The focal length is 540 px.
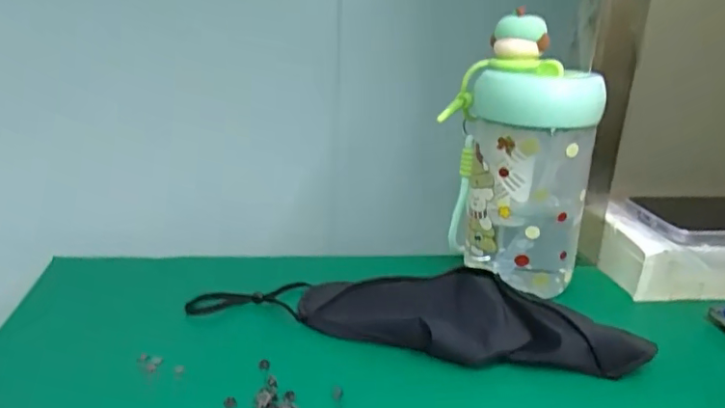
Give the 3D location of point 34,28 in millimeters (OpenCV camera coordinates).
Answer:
(-233, -125, 375)

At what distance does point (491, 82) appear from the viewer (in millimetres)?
376

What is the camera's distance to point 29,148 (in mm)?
472

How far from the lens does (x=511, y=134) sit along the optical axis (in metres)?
0.365

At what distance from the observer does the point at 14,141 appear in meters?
0.469

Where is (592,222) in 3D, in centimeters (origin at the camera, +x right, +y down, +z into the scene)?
(19.2, 1.5, 45.7)

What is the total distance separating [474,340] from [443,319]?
0.022m

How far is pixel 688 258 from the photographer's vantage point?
0.406 meters

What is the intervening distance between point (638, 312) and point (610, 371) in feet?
0.374

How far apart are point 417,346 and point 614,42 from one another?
10.15 inches

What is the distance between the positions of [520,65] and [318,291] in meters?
0.217

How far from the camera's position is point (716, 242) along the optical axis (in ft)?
1.342

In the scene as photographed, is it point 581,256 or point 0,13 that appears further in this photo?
point 581,256

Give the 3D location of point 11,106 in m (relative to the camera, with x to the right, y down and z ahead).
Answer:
(-0.295, -0.082, 0.443)

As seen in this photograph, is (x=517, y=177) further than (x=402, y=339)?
Yes

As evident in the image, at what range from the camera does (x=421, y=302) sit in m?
0.344

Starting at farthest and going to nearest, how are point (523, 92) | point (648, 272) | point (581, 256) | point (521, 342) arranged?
point (581, 256) → point (648, 272) → point (523, 92) → point (521, 342)

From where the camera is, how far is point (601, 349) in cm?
31.7

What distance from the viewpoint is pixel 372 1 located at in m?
0.311

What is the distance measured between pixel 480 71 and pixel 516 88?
40 mm

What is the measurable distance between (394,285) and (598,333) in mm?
124

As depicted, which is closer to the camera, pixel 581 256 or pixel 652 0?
pixel 652 0

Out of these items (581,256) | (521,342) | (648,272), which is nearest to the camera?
(521,342)
